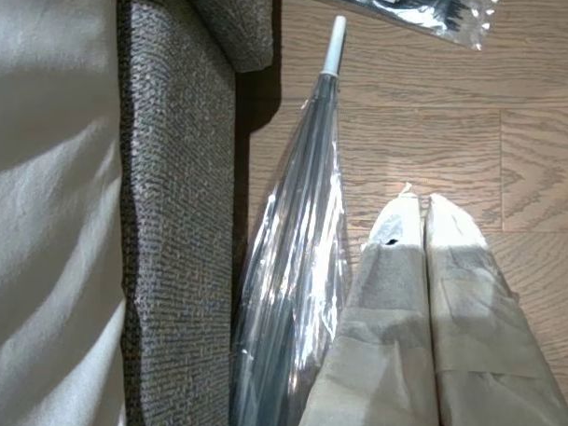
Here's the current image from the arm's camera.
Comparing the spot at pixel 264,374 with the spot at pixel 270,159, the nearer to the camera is the spot at pixel 264,374.
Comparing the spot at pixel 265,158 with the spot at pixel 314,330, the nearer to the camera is the spot at pixel 314,330.
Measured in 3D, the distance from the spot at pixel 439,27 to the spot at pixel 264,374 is 0.412 meters.
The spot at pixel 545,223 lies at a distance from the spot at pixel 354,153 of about 0.215 meters.
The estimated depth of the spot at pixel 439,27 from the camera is 0.658 meters.
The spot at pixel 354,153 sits 0.650 meters from the camera.
